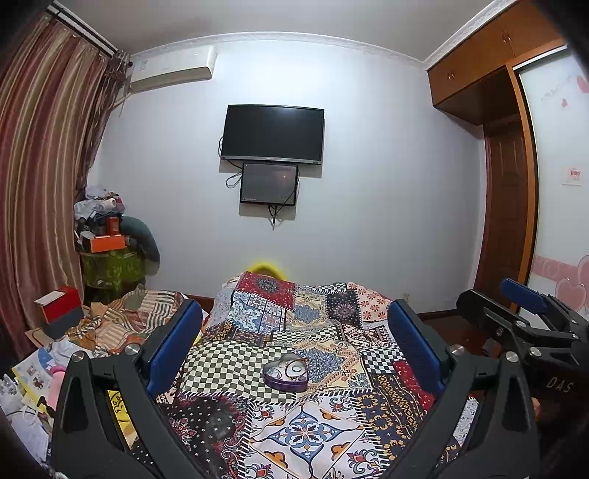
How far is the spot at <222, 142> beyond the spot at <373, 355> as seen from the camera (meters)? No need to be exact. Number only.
1.0

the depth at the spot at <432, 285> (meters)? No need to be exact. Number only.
1.8

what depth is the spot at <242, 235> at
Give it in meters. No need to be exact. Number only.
1.7

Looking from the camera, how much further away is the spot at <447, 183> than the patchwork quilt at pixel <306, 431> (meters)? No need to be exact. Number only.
1.4

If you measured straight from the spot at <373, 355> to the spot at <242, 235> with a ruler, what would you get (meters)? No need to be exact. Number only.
1.3

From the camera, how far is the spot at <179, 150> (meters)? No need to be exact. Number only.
1.5

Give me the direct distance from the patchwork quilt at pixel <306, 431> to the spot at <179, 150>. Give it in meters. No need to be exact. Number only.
1.9

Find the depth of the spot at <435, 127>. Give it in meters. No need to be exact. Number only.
1.6

